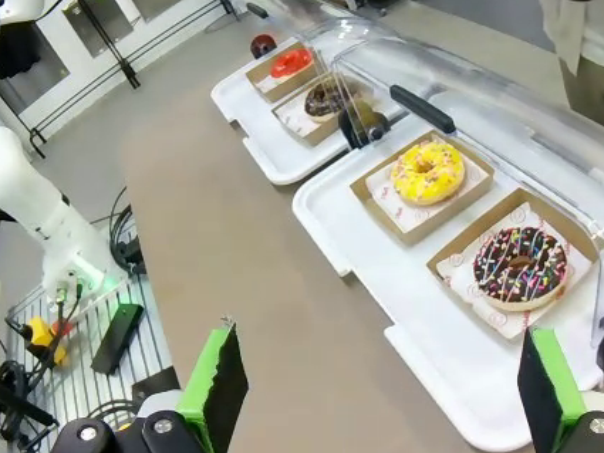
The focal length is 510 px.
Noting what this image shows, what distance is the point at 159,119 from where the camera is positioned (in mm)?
1160

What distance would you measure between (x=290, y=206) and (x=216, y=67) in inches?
111.30

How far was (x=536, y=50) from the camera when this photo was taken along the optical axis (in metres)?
2.135

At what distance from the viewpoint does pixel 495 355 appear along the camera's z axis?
456 mm

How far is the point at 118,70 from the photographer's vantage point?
158.80 inches

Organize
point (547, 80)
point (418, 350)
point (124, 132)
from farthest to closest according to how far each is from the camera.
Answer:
point (124, 132)
point (547, 80)
point (418, 350)

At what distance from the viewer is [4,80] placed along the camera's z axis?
3.694 m

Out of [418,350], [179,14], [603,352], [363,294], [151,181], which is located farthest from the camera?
[179,14]

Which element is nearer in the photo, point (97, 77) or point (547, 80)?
point (547, 80)

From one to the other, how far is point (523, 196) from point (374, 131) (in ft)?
0.797

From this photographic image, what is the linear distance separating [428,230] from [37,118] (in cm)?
427.7

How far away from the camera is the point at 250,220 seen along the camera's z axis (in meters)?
0.762

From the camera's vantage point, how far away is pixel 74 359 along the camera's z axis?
963mm

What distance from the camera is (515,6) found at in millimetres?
2486

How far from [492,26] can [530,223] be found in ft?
7.537

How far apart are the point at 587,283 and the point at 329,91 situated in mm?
546

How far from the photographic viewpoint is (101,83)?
13.245 feet

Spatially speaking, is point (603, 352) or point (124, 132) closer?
point (603, 352)

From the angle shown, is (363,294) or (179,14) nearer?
(363,294)

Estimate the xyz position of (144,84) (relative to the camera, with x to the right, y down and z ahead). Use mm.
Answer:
(-1231, -1071, 3746)

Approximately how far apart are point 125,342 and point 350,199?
53.6cm

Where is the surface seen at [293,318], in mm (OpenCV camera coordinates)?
(-11, 110, 608)

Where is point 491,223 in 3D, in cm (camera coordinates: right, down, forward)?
(20.4, -0.2, 53.4)
